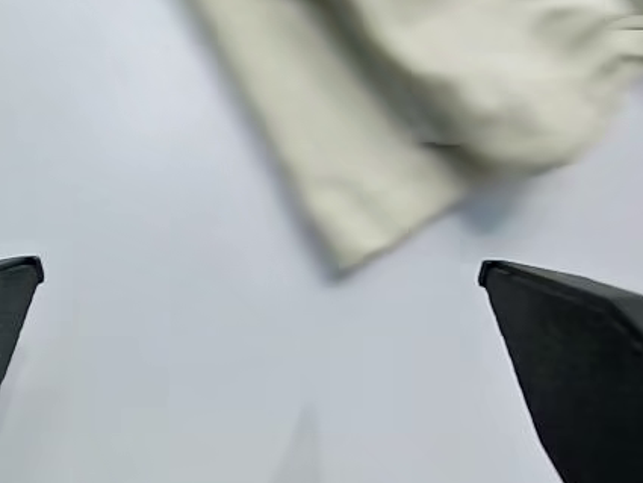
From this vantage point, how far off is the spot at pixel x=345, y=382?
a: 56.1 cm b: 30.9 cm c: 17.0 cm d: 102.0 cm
c
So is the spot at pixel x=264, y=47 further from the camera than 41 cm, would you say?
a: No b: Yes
a
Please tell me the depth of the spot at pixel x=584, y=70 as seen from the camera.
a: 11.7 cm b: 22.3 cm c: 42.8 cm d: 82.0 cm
b
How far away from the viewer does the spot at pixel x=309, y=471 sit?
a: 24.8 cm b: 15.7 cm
b
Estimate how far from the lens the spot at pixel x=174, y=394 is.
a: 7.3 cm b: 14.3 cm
b
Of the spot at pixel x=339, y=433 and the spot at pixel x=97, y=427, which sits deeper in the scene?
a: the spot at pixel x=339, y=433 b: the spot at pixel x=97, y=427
a
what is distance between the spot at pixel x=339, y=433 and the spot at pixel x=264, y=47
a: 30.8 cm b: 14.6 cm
b
